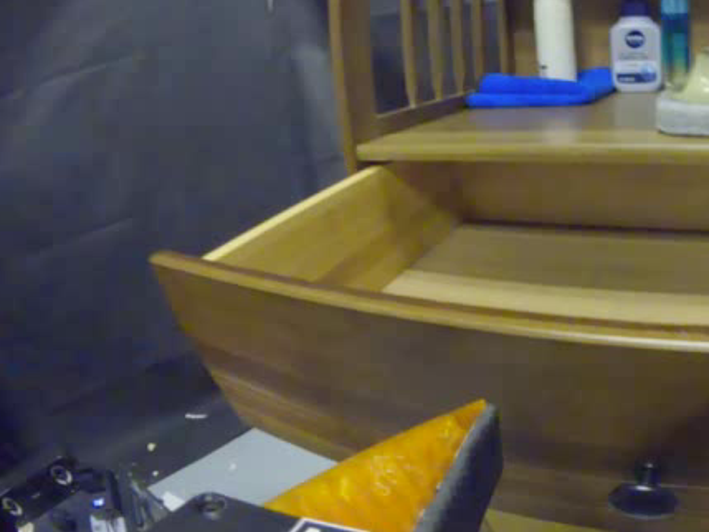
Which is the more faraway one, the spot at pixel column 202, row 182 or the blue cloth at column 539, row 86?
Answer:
Probably the spot at pixel column 202, row 182.
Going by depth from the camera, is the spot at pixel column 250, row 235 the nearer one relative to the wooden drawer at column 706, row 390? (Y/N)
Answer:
N.
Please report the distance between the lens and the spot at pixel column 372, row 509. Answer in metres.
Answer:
It's 0.103 metres away.
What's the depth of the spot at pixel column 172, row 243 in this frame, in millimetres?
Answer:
Approximately 1130 millimetres.
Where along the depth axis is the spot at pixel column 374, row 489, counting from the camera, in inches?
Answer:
The camera is 4.4 inches from the spot at pixel column 374, row 489.
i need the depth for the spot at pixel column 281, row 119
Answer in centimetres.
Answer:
Around 120.6 centimetres.
